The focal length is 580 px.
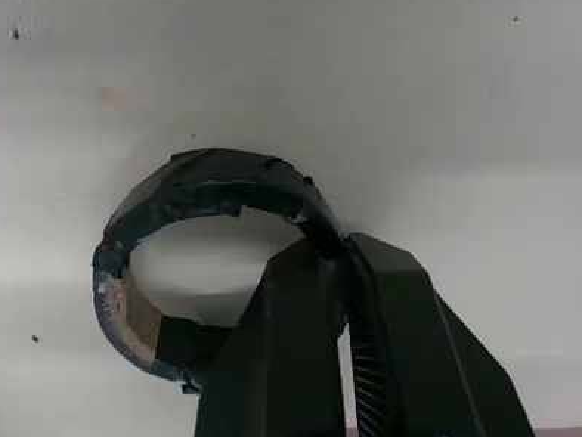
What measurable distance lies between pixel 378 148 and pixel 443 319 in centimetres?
3.3

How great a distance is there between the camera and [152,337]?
103 mm

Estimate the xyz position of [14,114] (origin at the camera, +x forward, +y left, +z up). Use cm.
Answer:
(9.1, 4.4, 1.6)

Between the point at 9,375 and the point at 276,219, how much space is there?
0.066 metres

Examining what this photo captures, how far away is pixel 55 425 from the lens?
0.126 meters

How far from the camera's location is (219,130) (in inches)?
3.64

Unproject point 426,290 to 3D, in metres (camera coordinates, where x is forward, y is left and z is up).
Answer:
(0.077, -0.018, -0.009)

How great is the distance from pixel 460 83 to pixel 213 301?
2.24 inches

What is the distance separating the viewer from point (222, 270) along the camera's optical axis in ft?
0.341

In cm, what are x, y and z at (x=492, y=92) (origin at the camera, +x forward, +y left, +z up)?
(9.2, -3.2, 2.0)

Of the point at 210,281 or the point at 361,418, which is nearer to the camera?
the point at 361,418

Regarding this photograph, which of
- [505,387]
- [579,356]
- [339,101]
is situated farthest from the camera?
[579,356]

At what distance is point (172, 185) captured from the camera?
0.280 feet

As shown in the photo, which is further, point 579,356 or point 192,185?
point 579,356

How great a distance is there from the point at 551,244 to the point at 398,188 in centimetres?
3.1

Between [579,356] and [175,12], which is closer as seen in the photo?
[175,12]

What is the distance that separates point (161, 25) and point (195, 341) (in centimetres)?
5.5

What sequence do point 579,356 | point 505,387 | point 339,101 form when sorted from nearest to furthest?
point 505,387
point 339,101
point 579,356

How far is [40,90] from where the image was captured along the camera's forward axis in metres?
0.089

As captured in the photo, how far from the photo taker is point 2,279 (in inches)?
4.17

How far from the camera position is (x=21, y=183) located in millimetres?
96

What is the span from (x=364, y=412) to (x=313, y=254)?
0.082 ft

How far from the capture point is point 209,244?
10.1 cm
